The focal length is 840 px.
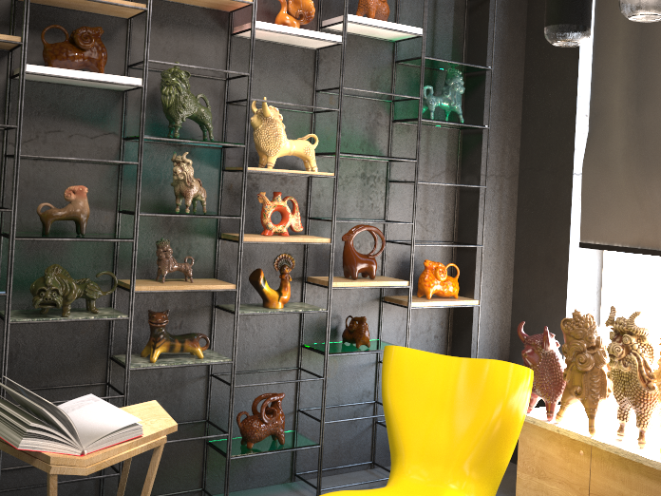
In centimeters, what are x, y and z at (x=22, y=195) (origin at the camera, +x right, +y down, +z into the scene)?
(-133, -23, 373)

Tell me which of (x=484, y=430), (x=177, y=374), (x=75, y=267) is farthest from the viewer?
(x=177, y=374)

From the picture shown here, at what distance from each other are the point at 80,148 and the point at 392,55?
1.79m

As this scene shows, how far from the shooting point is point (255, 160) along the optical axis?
168 inches

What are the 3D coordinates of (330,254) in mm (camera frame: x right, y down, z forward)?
(-1, 29, 4230)

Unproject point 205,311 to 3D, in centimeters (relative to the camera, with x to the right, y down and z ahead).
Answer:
(-61, 31, 421)

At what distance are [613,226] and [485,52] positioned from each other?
1252mm

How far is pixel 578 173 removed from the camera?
4.59 metres

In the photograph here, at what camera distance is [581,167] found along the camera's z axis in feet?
15.1

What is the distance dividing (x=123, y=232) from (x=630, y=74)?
8.75 ft

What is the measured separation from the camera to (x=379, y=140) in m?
4.64

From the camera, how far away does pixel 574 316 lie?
376cm

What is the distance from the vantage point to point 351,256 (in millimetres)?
4396

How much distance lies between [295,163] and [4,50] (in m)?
1.49

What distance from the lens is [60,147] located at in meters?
3.79

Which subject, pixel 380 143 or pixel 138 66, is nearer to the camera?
pixel 138 66

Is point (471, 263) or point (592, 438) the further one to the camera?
point (471, 263)

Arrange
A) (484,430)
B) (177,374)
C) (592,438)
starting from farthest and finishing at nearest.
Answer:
(177,374) → (592,438) → (484,430)

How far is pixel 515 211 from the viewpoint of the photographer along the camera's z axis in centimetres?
496

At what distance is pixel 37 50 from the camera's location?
3.70m

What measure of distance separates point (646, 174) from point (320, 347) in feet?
6.19

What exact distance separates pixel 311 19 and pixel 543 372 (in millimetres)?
2064
